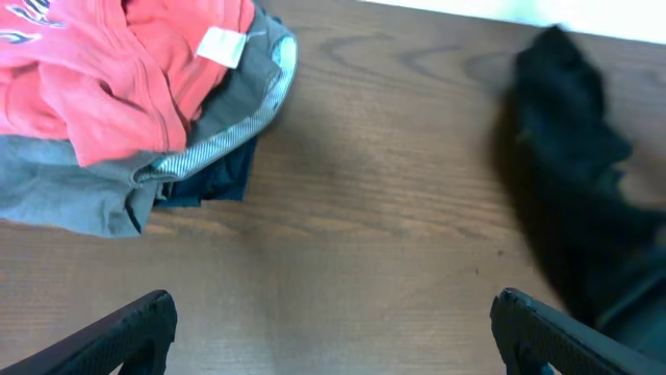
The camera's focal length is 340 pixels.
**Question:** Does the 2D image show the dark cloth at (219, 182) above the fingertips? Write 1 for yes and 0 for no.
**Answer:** 1

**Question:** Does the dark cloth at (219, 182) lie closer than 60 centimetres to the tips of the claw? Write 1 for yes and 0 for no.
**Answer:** 1

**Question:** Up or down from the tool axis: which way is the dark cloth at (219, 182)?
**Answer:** down

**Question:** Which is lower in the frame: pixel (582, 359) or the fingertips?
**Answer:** pixel (582, 359)

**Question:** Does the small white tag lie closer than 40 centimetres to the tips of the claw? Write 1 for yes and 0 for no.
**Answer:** 1

